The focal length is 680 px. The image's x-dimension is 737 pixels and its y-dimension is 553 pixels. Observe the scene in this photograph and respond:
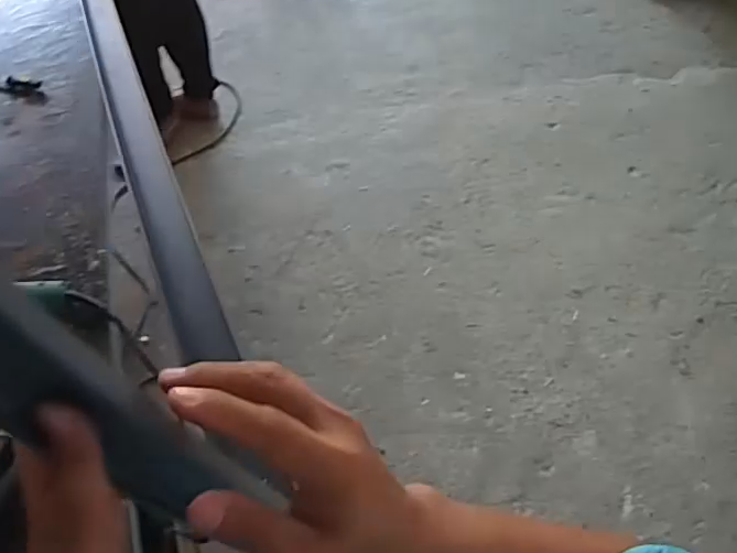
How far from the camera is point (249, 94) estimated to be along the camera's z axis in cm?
215.1

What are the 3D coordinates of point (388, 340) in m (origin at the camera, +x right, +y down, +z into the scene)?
(0.051, 0.157, 1.664)

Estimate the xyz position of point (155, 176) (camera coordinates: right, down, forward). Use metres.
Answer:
(-0.241, -0.110, 0.738)

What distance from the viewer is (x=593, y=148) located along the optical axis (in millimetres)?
2070

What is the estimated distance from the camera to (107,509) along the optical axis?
268 mm

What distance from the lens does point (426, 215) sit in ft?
6.29

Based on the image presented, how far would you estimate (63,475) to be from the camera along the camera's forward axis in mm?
261

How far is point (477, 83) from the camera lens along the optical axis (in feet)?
7.26

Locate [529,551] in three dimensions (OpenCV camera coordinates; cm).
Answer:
(9.4, 15.8, 35.8)

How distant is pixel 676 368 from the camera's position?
1.66 metres

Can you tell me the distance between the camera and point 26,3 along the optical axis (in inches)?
49.43

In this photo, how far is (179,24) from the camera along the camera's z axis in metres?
1.78
